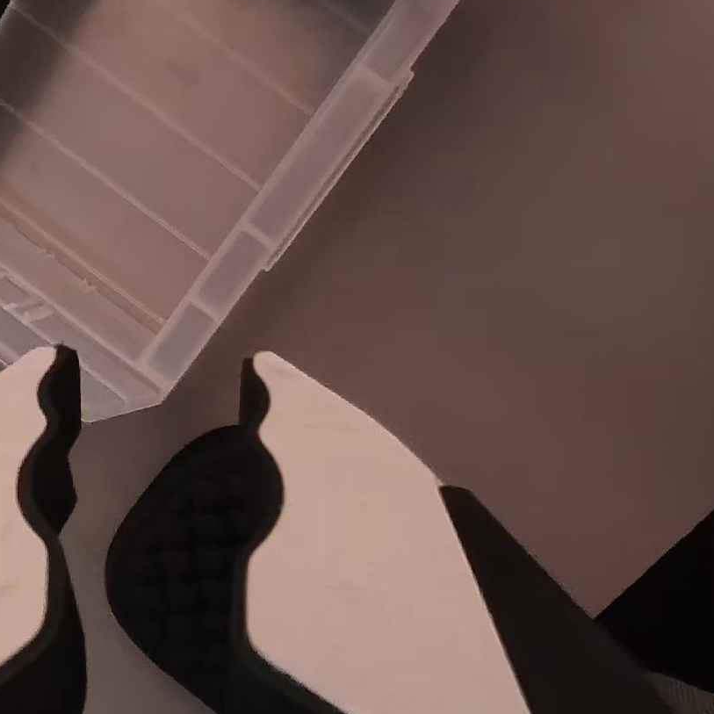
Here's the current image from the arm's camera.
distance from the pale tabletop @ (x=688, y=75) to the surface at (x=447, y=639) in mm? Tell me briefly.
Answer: Close to 282 mm.
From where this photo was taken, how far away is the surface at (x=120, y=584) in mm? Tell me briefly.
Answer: I'd say 300 mm.
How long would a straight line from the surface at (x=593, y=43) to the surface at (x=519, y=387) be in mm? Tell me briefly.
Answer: About 129 mm apart.
